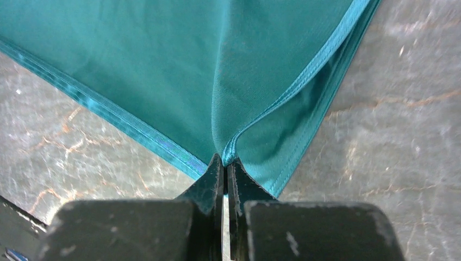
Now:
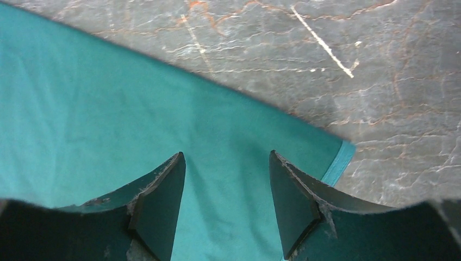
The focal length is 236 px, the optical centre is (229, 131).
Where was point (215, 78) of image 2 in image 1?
out of view
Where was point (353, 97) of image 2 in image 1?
out of view
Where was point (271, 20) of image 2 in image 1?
out of view
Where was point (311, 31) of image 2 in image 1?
out of view
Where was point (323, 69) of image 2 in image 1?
out of view
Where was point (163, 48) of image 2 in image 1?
out of view
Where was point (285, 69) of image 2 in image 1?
out of view
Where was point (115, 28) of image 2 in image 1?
out of view
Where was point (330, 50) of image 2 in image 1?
out of view
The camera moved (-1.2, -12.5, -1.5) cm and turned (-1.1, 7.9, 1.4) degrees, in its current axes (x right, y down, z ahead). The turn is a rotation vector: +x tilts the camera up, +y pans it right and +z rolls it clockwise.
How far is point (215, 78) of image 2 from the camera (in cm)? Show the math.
Match in image 1: out of view, so can't triangulate
Depth ≈ 19.4 cm
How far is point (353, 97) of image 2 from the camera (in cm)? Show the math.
Match in image 1: out of view, so can't triangulate
Depth ≈ 16.9 cm
